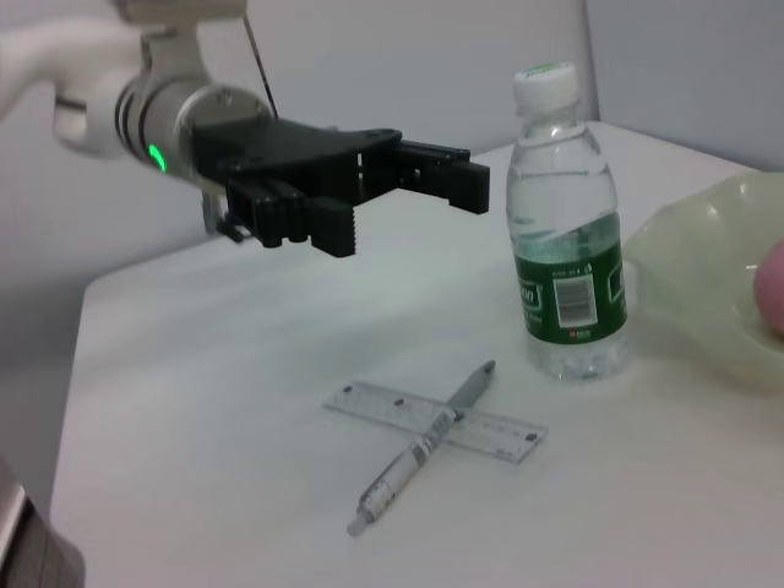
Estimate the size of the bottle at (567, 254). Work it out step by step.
Real span ≈ 17.7 cm
Opposite edges: (546, 65), (581, 379)
Apparent span = √((581 - 546)² + (379 - 65)²) = 316 px
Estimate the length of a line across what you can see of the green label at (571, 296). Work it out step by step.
Real span ≈ 5.6 cm
Opposite edges: (524, 304), (624, 288)
Apparent span = √((624 - 524)² + (304 - 288)²) = 101 px
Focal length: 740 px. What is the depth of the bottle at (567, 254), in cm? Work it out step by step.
Distance from the camera = focal length · real span / apparent span = 740 · 17.7 / 316 = 41.4 cm
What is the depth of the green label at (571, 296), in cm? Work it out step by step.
Distance from the camera = focal length · real span / apparent span = 740 · 5.6 / 101 = 41.0 cm
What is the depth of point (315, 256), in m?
0.697
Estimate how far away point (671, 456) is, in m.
0.368
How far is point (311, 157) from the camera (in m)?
0.319
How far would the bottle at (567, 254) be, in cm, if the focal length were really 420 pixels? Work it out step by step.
Distance from the camera = focal length · real span / apparent span = 420 · 17.7 / 316 = 23.5 cm
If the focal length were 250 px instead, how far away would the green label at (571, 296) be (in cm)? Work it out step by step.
Distance from the camera = focal length · real span / apparent span = 250 · 5.6 / 101 = 13.9 cm
